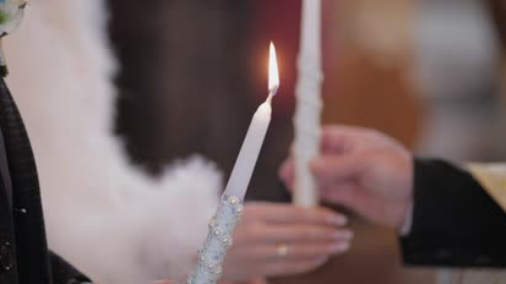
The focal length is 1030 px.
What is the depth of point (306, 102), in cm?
118.3
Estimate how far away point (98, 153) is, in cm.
108.8
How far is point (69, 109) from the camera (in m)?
1.04
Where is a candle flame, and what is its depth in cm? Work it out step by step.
Position in the image: (272, 70)
Edges: (271, 42), (273, 94)
Size in pixels = √((273 - 271)² + (94 - 42)²) = 52 px
True size ≈ 4.3 cm
Depth = focal length · true size / size in pixels = 1030 · 4.3 / 52 = 85.2 cm
